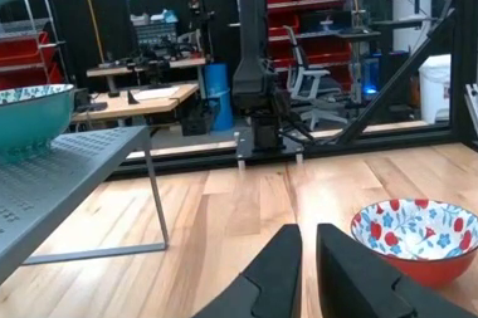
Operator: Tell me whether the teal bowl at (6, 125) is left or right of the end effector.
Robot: left
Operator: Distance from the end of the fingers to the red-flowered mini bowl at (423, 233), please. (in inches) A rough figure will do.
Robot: about 14 inches
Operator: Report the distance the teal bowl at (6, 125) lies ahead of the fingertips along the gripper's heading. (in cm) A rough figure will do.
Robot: about 23 centimeters
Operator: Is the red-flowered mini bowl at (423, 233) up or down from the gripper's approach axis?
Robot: down
